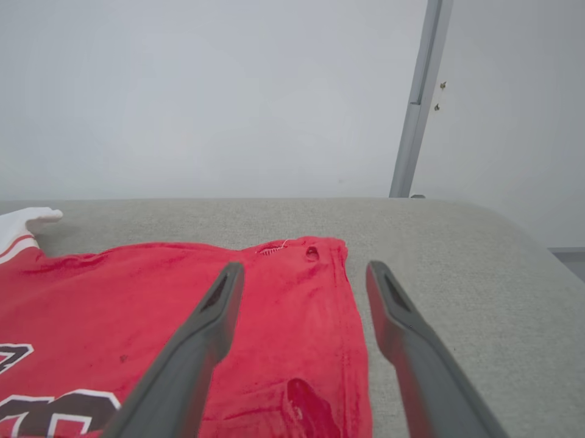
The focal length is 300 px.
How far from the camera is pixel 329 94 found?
19.72 inches

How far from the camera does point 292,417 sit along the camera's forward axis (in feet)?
0.544

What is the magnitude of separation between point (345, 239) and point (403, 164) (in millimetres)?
335

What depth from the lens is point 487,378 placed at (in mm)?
189

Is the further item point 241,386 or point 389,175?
point 389,175

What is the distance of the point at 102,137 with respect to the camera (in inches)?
20.59

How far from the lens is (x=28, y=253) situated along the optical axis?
0.883 ft

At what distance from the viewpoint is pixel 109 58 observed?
455mm

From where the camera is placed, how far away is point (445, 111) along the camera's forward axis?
54.0 centimetres

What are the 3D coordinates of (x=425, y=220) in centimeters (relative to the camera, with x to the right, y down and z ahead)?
(15.6, 0.2, 35.0)

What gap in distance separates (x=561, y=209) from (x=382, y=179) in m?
0.467

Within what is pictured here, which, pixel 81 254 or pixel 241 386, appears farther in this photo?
pixel 81 254

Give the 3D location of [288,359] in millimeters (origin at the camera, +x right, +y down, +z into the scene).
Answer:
(-2, 93, 198)

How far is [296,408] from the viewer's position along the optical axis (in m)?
0.169

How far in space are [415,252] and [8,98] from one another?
66.3 cm

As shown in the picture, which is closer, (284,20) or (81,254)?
(81,254)

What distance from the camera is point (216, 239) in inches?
12.02

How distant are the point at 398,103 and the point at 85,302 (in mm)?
518

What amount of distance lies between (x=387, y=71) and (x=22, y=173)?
2.245 ft

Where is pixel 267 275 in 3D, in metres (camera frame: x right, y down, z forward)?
(-0.021, 0.049, 0.259)

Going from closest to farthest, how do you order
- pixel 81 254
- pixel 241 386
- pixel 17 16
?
pixel 241 386 → pixel 81 254 → pixel 17 16

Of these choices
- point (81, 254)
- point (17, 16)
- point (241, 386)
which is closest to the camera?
point (241, 386)

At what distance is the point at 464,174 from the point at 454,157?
0.053m
